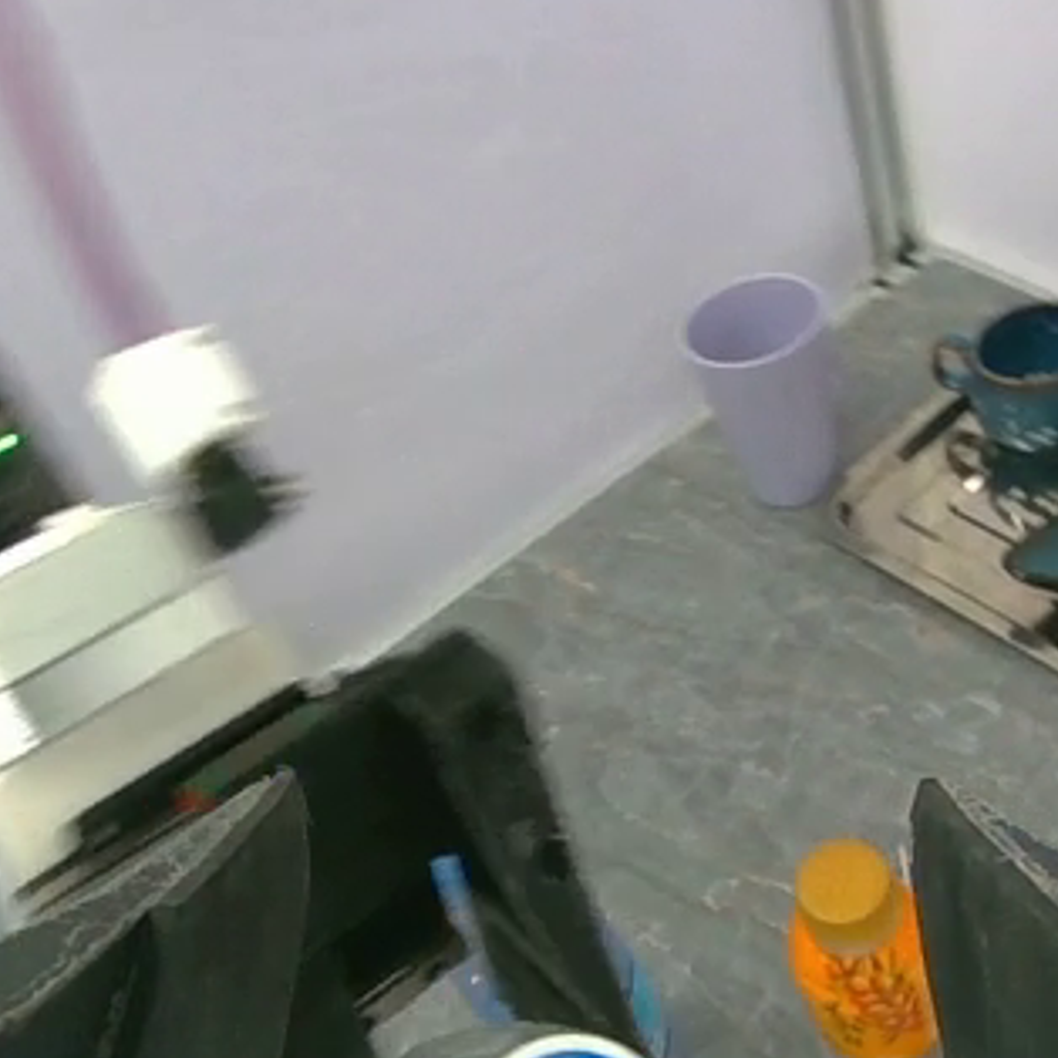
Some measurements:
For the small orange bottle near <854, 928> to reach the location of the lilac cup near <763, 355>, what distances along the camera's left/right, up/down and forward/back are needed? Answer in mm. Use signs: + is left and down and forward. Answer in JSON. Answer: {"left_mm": 5, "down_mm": -286, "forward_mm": 299}
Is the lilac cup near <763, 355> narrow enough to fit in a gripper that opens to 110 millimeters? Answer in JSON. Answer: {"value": true}
